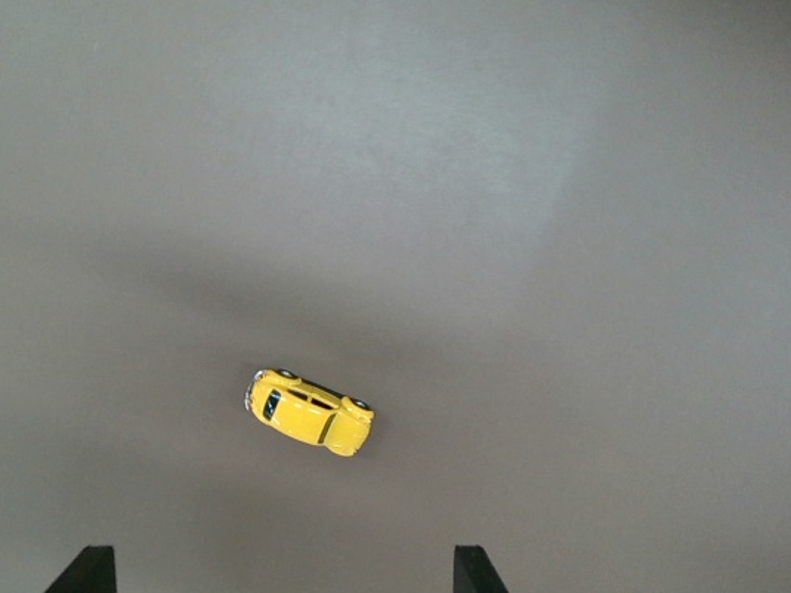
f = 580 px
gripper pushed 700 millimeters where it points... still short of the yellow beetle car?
No
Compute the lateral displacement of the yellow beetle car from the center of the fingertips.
Right: 2 millimeters
